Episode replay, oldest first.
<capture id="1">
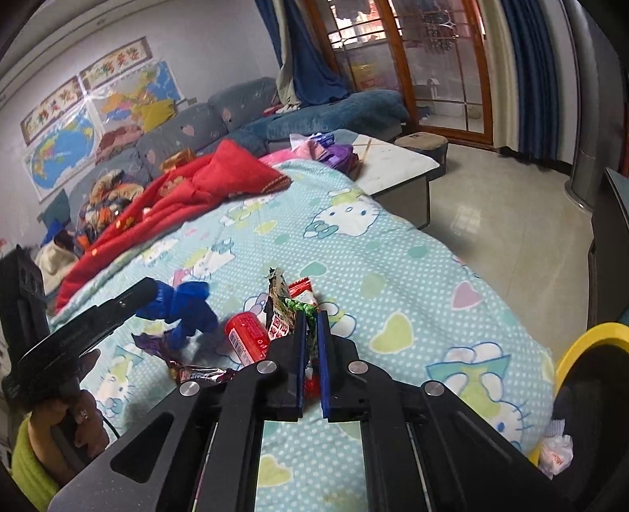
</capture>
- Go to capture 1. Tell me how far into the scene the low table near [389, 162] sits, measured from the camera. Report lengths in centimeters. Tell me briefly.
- Around 73.0 cm.
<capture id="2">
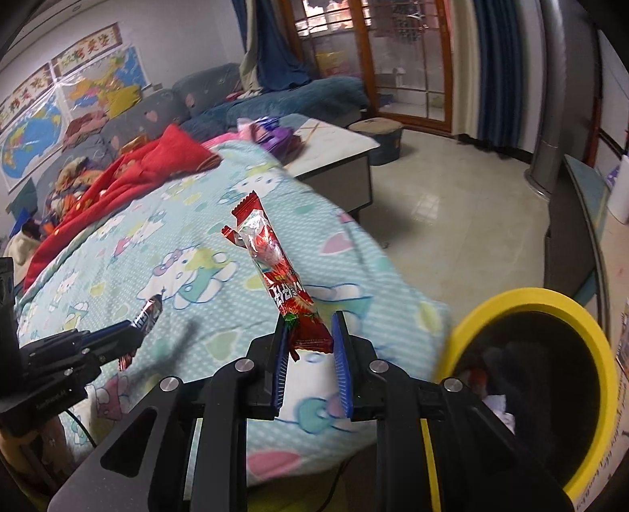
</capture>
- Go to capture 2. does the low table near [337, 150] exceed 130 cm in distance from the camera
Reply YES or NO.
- NO.
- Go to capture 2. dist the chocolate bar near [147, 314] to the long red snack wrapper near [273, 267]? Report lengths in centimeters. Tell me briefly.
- 12.0 cm or so.
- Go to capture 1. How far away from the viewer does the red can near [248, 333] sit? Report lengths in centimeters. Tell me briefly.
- Around 19.1 cm.
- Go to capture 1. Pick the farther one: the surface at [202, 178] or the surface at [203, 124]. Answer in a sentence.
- The surface at [203, 124] is further.
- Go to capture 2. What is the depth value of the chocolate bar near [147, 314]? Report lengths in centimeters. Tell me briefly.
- 15.9 cm.
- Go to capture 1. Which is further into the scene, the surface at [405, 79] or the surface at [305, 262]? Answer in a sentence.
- The farther one is the surface at [405, 79].
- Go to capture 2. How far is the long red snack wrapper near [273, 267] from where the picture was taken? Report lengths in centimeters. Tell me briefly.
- Roughly 13.1 cm.
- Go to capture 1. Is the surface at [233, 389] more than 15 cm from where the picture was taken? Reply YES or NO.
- NO.
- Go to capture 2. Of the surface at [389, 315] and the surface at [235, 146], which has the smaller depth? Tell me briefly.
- Going with the surface at [389, 315].
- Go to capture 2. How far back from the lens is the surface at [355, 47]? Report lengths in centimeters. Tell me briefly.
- Maybe 166.1 cm.
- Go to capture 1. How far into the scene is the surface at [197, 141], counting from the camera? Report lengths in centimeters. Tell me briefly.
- Maybe 213.8 cm.
